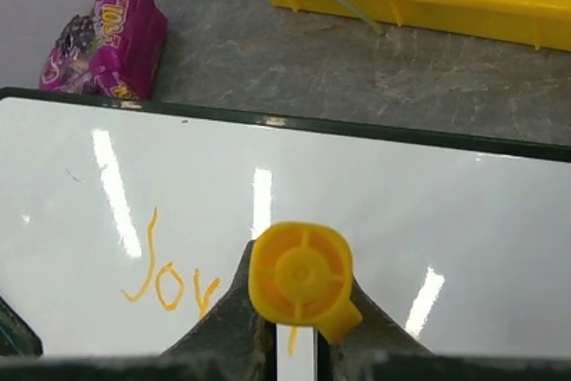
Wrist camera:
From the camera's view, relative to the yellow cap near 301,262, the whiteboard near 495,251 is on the right.
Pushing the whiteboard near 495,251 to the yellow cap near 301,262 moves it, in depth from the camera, closer
